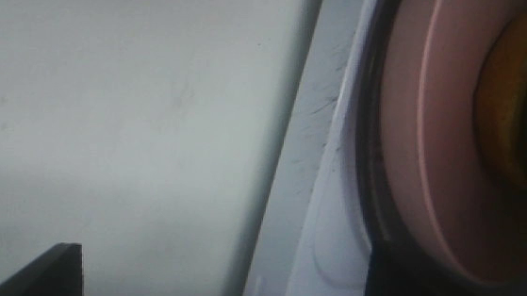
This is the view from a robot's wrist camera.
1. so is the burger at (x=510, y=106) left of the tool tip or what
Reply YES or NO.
NO
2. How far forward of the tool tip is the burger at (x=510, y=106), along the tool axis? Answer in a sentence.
The fingertips would come level with the burger at (x=510, y=106) after a forward move of 13.9 cm.
